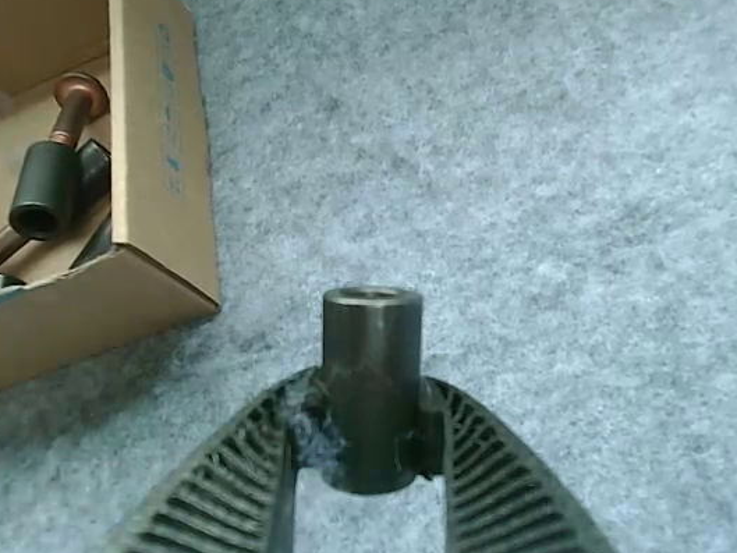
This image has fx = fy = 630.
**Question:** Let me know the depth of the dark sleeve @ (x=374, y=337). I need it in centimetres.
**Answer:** ~10.6 cm

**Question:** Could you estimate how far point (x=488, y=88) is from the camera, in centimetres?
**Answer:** ~21.9 cm

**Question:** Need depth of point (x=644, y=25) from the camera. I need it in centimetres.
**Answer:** ~20.8 cm

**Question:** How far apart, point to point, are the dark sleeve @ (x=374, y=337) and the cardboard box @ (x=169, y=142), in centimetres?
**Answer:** ~14.7 cm

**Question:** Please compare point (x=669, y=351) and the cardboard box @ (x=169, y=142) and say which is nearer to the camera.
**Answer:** point (x=669, y=351)

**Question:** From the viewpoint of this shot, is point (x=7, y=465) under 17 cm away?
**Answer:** no

